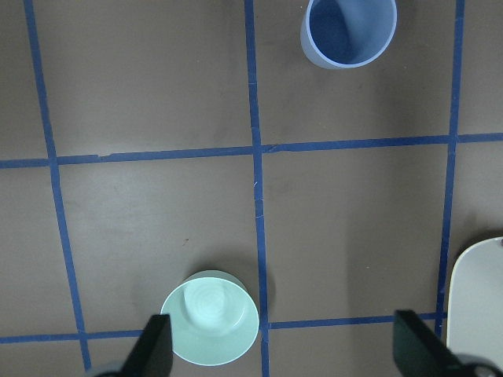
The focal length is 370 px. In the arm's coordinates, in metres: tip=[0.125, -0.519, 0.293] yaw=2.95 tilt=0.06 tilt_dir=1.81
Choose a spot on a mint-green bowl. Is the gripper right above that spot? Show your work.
Mint-green bowl: at (212, 309)
Where the gripper would land: (258, 199)
Error right in the image ≈ -0.063 m
Error up in the image ≈ -0.148 m
Image right, in the arm's axes = (cos(yaw), sin(yaw)) = (cos(2.95), sin(2.95)) = (-0.982, 0.190)
Image up, in the arm's axes = (-sin(yaw), cos(yaw)) = (-0.190, -0.982)
Move = error right · image right + error up · image up = -0.063 · (-0.982, 0.190) + (-0.148) · (-0.190, -0.982) = (0.090, 0.133) m
Target = tip + move = (0.125, -0.519) + (0.090, 0.133) = (0.215, -0.386) m
Distance to move = √(0.090² + 0.133²) = 0.161 m
Lined up (within 0.02 m)? 0.161 ≥ 0.02, so no
